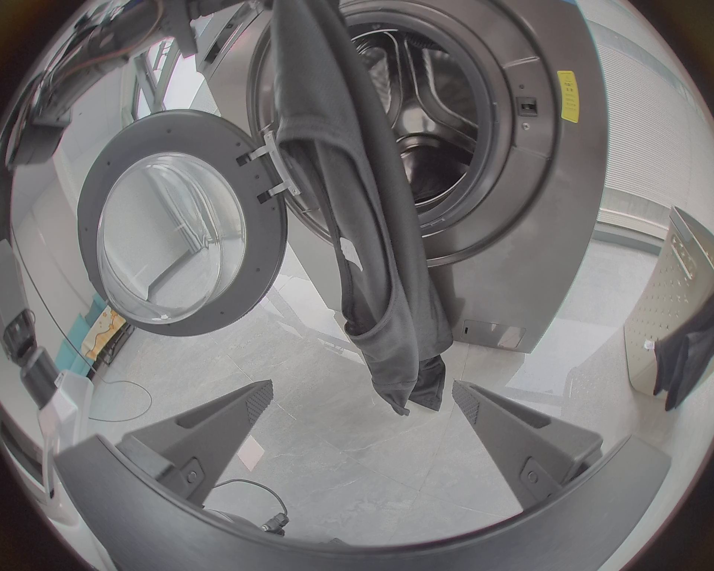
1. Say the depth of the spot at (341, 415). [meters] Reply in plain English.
The estimated depth of the spot at (341, 415) from the camera is 0.392 m.
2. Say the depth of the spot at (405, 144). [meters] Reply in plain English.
In camera coordinates, the spot at (405, 144) has a depth of 0.425 m.
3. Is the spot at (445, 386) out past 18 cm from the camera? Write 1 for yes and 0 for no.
1
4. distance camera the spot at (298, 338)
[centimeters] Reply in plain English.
The depth of the spot at (298, 338) is 60.3 cm.
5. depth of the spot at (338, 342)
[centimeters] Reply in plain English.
The range from the camera to the spot at (338, 342) is 54.6 cm.
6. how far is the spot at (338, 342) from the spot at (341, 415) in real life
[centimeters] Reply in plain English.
The Euclidean distance from the spot at (341, 415) to the spot at (338, 342) measures 20.5 cm.
